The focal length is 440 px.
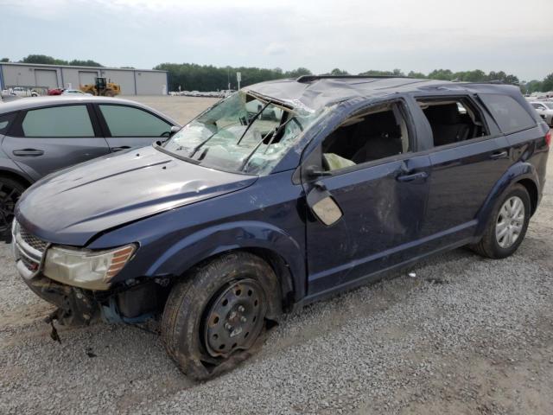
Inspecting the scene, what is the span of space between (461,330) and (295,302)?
49.4 inches

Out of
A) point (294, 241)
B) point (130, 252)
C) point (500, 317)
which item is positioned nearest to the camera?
point (130, 252)

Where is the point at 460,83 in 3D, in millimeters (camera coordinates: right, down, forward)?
(1743, -1177, 4148)

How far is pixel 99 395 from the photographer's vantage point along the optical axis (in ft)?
8.06

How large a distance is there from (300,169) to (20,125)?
12.0 ft

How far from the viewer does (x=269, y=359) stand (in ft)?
9.18

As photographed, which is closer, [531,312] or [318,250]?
[318,250]

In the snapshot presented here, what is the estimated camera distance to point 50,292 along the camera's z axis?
2436mm

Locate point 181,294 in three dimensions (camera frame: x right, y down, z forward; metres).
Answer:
(-0.52, 0.48, 2.40)

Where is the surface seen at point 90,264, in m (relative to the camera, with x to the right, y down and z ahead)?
(-0.95, 0.29, 2.22)

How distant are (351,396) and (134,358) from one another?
137cm

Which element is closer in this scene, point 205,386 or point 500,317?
point 205,386

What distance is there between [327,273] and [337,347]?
1.61ft

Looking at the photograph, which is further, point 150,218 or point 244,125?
point 244,125

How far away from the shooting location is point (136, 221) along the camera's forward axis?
229 cm

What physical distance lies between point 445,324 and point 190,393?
6.22 ft

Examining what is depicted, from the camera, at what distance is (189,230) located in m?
2.35

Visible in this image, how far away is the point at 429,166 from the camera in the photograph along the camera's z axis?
339cm

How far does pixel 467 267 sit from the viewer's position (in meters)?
4.19

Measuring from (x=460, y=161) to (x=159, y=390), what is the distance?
2834 mm

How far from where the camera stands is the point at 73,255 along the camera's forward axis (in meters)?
2.26

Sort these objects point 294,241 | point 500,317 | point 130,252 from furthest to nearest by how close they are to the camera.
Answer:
point 500,317 → point 294,241 → point 130,252

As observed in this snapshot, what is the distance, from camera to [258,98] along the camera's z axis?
3.57 meters
